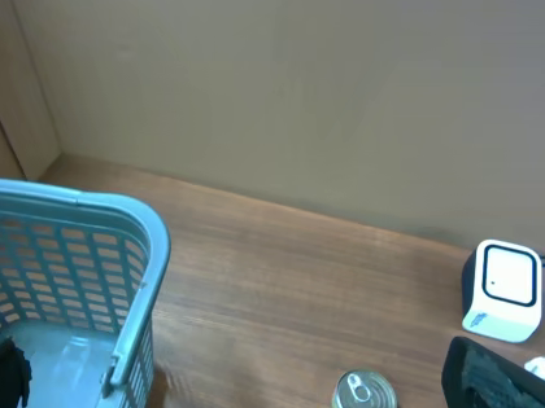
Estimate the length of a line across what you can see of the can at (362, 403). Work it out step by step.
Physical size ~ 7.8 cm
Edge pixels: (332, 403), (396, 403)
Size in the image = 396 - 332 = 64 px
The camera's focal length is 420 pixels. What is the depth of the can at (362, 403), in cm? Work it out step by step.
Depth = focal length * physical size / size in the image = 420 * 7.8 / 64 = 51.2 cm
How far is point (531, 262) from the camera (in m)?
0.603
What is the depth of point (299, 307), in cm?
65.0
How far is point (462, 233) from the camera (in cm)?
72.6
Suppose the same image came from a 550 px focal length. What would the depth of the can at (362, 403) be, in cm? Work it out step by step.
Depth = focal length * physical size / size in the image = 550 * 7.8 / 64 = 67.0 cm
